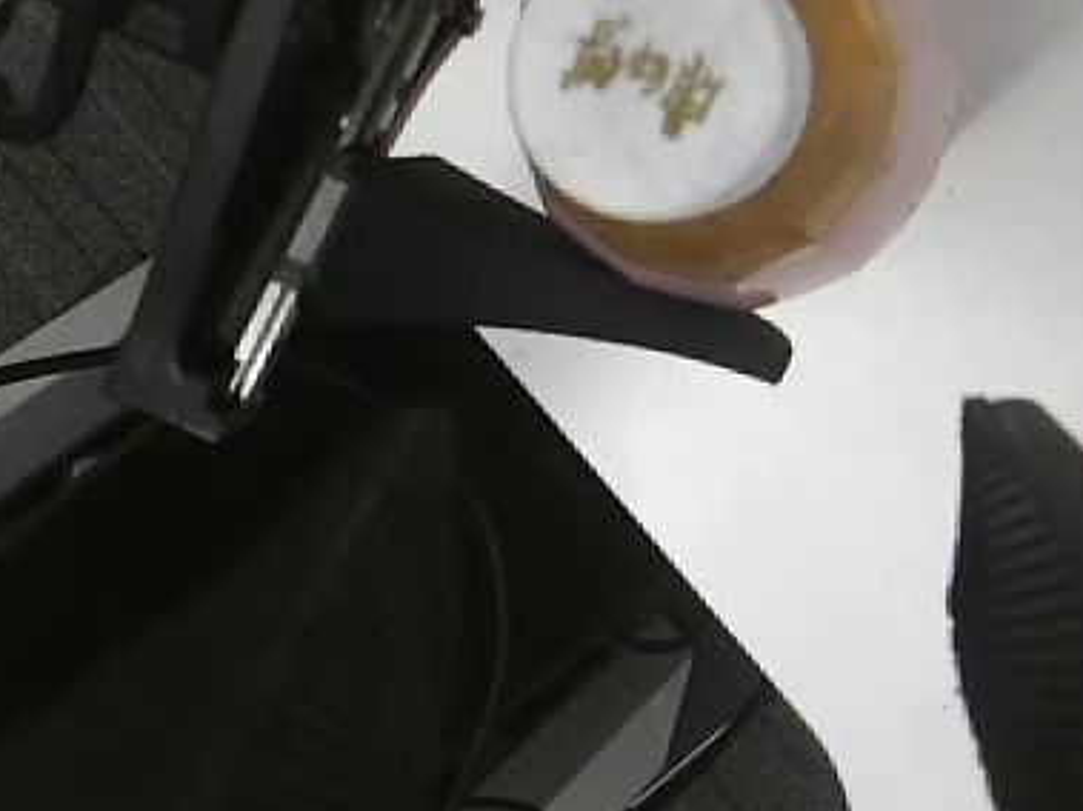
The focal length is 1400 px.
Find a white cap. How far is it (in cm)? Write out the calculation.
Pixel: (661, 55)
Endpoints: (512, 75), (810, 75)
Size in the image = 810 − 512 = 298 px
True size ≈ 3.0 cm
Depth = focal length × true size / size in the image = 1400 × 3.0 / 298 = 14.1 cm
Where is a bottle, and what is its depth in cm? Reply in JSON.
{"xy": [735, 78], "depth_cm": 13.9}
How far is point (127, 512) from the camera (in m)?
0.623
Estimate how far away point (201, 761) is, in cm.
7.0
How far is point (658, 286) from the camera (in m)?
0.202
